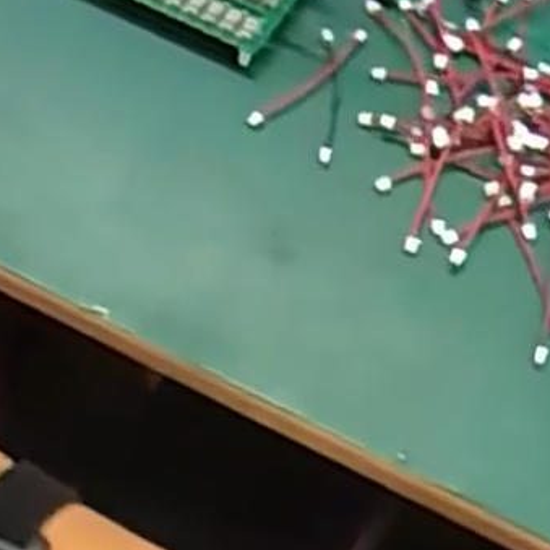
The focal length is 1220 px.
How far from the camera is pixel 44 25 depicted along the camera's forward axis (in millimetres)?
459

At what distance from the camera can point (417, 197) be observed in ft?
1.372

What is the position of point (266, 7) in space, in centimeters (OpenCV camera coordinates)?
(-0.3, -9.7, 44.7)

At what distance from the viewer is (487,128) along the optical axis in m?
0.425

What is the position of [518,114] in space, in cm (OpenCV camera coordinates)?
(8.5, -5.6, 43.0)

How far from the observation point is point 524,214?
16.27 inches

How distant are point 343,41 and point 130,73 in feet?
0.257

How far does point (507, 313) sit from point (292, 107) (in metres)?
0.104

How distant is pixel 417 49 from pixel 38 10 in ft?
0.469

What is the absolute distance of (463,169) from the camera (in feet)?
1.382

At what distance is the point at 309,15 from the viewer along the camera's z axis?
17.75 inches

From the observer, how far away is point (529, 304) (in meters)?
0.400

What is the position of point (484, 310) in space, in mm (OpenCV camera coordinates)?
(68, 12, 399)

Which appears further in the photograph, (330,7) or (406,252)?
(330,7)

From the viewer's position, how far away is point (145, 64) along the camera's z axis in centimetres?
44.9

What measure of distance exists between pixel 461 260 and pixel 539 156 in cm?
5.0

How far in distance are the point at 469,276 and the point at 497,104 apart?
0.067 metres

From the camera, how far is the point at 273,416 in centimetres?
38.4
